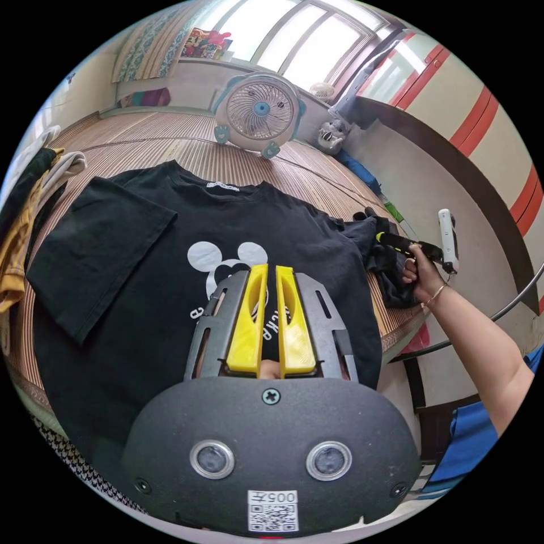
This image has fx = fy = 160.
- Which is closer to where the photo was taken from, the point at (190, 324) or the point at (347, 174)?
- The nearer one is the point at (190, 324).
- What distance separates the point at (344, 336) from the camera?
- Depth: 7.3 centimeters.
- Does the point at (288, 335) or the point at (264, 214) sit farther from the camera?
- That's the point at (264, 214).
